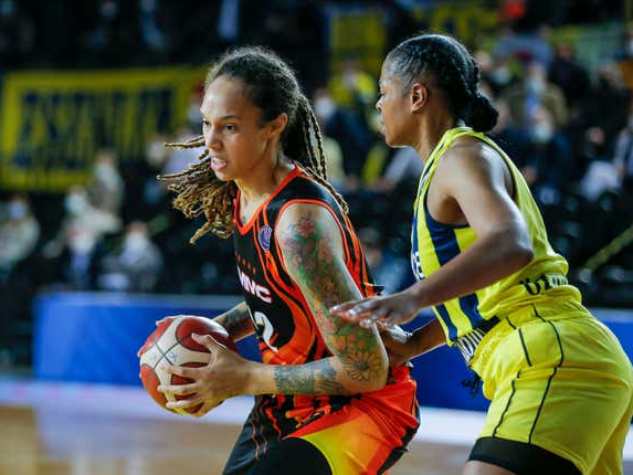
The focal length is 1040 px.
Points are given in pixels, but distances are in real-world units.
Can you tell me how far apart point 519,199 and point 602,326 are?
1.30 ft

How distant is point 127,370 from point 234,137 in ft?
22.2

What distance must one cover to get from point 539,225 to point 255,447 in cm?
101

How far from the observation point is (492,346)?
8.70ft

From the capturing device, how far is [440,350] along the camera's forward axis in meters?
7.72

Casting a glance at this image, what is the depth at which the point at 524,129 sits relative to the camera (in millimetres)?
9679

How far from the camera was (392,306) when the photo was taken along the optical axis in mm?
2185

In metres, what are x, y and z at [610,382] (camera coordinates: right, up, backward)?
(0.72, -0.36, -2.55)

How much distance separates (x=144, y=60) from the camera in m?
14.5

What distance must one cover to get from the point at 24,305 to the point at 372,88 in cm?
460

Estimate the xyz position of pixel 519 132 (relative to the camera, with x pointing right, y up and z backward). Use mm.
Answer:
(1871, 971, -9569)

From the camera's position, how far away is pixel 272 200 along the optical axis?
2866 mm

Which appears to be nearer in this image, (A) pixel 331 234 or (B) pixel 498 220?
(B) pixel 498 220

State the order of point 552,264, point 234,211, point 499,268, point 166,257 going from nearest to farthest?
point 499,268 → point 552,264 → point 234,211 → point 166,257

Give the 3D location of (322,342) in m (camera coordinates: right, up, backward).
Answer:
(0.02, -0.29, -2.88)

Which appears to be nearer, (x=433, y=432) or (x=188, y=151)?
(x=433, y=432)

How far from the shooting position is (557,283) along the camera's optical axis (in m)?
2.67

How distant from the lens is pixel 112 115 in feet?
47.4

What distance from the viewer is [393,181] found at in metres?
10.3

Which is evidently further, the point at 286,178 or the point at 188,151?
the point at 188,151

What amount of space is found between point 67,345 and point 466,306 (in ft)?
25.0

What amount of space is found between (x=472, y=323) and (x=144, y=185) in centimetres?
1073

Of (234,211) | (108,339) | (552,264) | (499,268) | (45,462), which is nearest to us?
(499,268)
